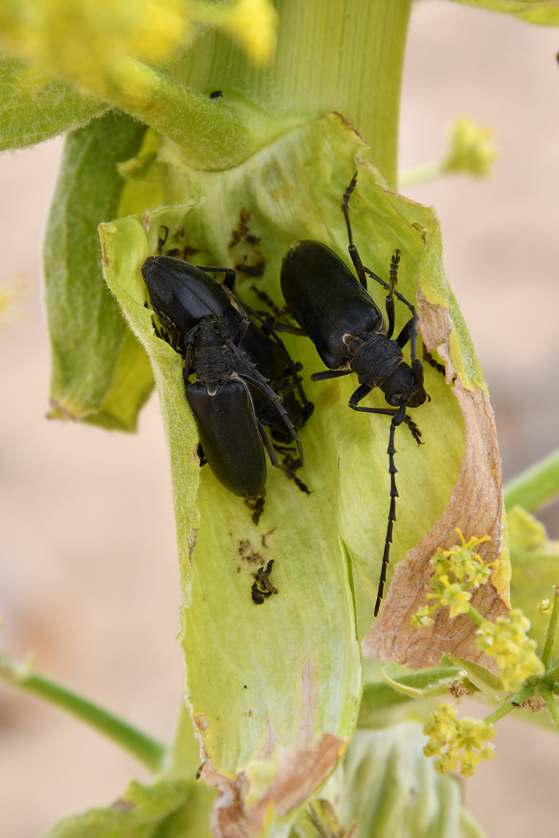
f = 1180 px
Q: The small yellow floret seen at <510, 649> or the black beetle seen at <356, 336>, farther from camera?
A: The farther one is the black beetle.
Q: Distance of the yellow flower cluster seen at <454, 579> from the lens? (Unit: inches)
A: Somewhere near 5.6 inches.
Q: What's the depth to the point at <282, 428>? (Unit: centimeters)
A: Approximately 16.9 centimeters.
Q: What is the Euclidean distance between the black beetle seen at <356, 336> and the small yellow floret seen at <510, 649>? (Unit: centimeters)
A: It's about 5.3 centimeters.
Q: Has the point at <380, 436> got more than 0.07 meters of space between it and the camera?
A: yes
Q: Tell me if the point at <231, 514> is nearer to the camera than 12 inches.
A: yes
